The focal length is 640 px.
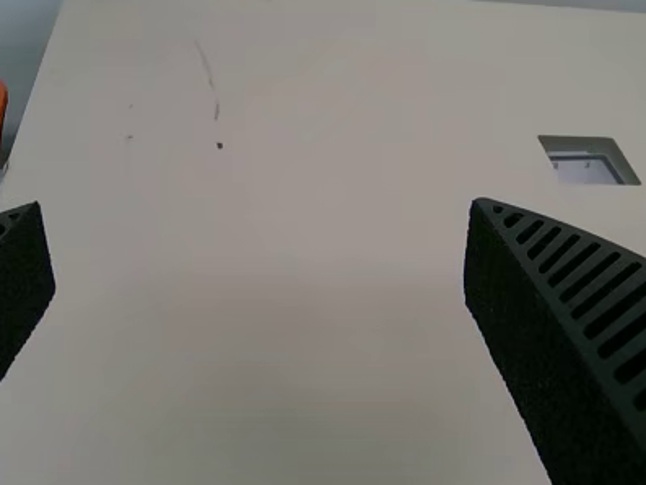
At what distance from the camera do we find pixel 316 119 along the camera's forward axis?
445 mm

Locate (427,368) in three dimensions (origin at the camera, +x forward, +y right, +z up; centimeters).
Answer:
(32.8, 5.2, -6.4)

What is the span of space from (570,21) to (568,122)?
0.546ft

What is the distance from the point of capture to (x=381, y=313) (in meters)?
0.345

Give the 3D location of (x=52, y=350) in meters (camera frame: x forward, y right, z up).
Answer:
(0.303, -0.130, -0.052)

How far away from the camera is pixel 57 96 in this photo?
422mm

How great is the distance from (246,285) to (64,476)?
0.127 m

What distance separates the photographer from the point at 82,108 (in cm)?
41.7

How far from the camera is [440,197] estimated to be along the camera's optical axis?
0.412 meters

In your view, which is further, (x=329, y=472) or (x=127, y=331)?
(x=127, y=331)

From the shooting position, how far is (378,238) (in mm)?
380

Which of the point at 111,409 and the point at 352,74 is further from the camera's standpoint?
the point at 352,74

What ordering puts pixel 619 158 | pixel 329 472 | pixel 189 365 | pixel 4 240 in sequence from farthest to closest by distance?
pixel 619 158 → pixel 189 365 → pixel 329 472 → pixel 4 240

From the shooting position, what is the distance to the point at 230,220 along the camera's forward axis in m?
0.373

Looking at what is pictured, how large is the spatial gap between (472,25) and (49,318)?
43.8 cm

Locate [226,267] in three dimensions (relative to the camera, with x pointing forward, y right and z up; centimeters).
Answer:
(35.0, -5.3, -1.4)

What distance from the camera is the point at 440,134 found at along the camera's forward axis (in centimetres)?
45.4

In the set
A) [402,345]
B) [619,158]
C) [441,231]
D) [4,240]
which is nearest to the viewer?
[4,240]

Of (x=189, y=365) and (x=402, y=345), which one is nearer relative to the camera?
(x=189, y=365)

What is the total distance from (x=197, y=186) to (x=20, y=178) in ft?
0.345

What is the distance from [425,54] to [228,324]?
12.13 inches

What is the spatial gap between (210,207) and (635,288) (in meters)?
0.305

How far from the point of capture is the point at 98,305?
32.2 cm
